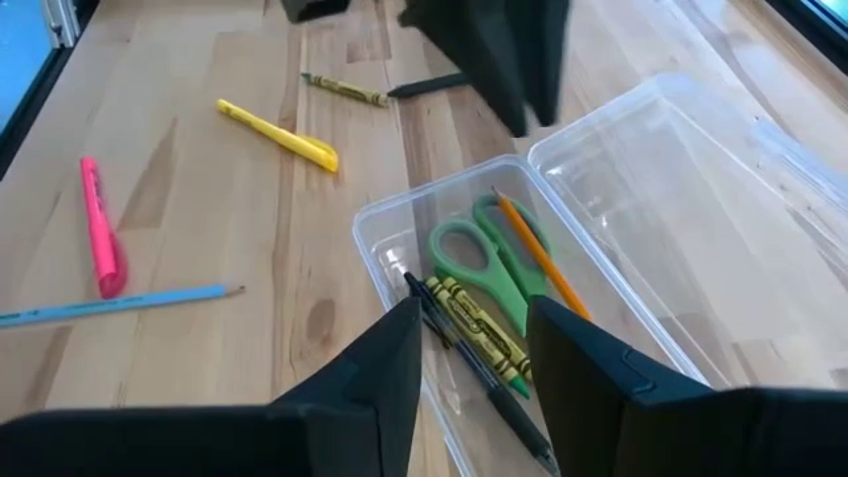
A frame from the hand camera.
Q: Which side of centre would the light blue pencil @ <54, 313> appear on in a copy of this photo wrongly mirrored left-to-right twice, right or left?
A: Left
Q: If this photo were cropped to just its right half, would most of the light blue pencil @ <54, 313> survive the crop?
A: No
